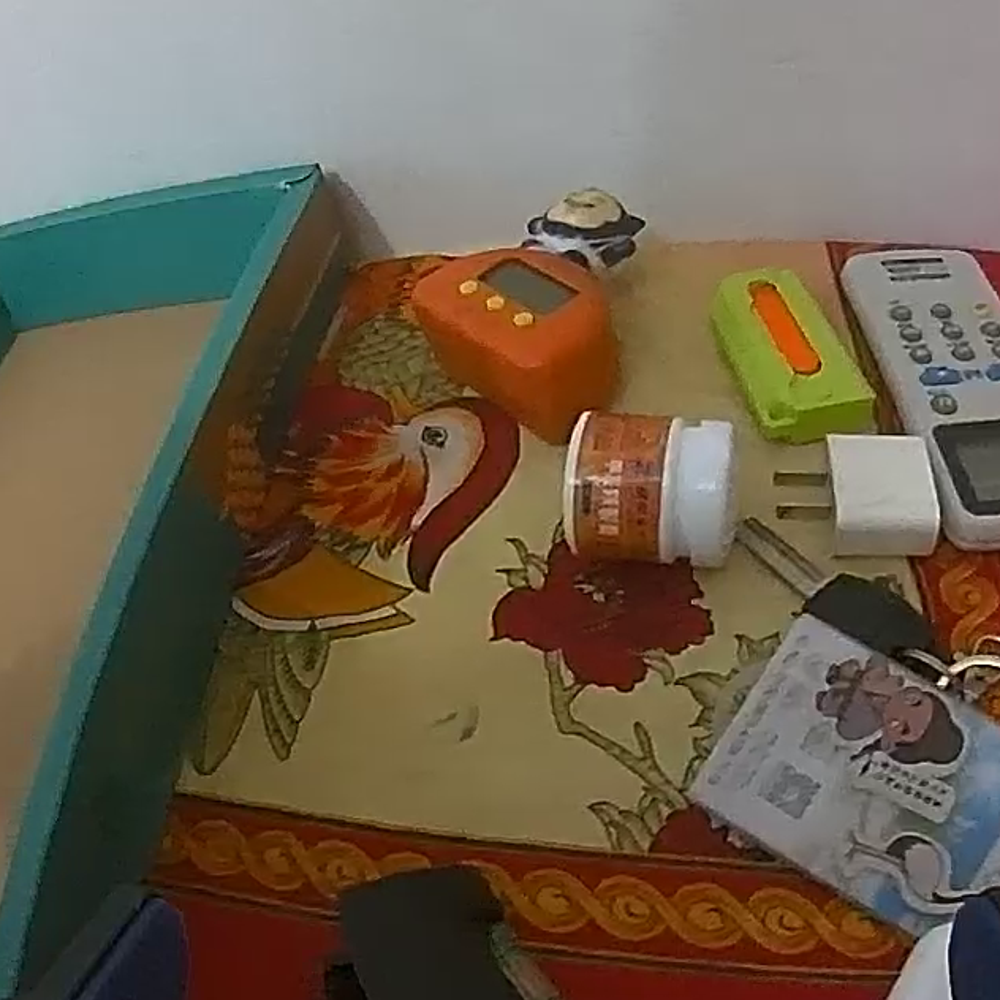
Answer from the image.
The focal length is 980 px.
is a 2 cm opening between the fingers too small for the white-lidded jar? True or false?
true
If the white-lidded jar were slid to the orange timer, which way would it move in the image, down or up?
up
Should the white-lidded jar be slid right or left to be centred horizontally, assuming the camera doesn't move?
left
